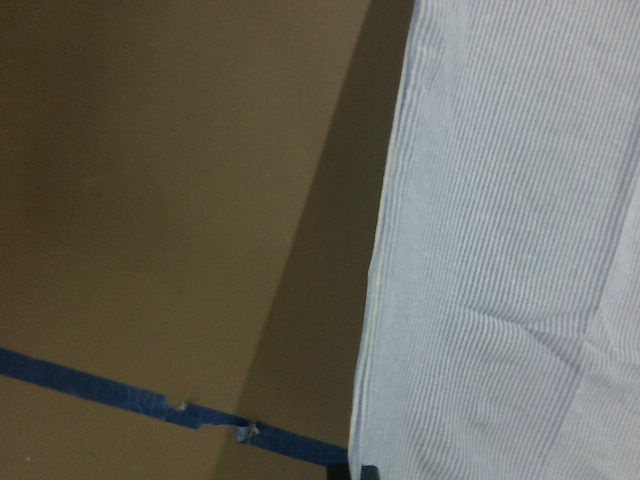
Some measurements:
**How far away does the point at (x=176, y=464) sit from the point where this was shot? In m, please. No need to be exact.**
Roughly 0.18 m.

**how far apart the point at (x=620, y=49) and the point at (x=521, y=445)
In m, please. No need to be exact.**
Roughly 0.18 m.

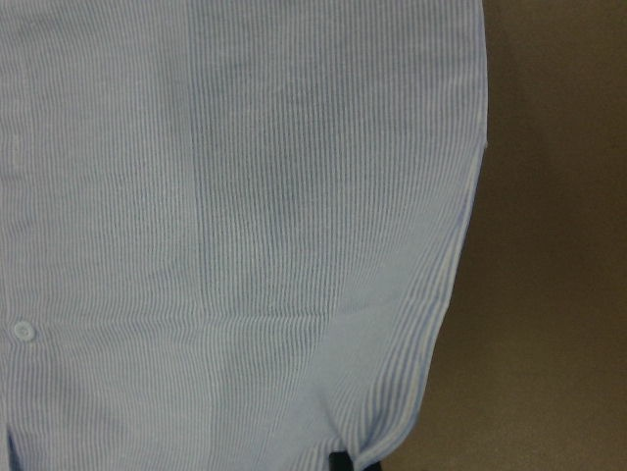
**How far away does the point at (x=432, y=423) sit from the point where this was shot? In m, please. No need to be exact.**
Roughly 0.24 m.

**how far apart the point at (x=497, y=15) and the point at (x=102, y=380)
In m, please. No need to be exact.**
Roughly 0.27 m.

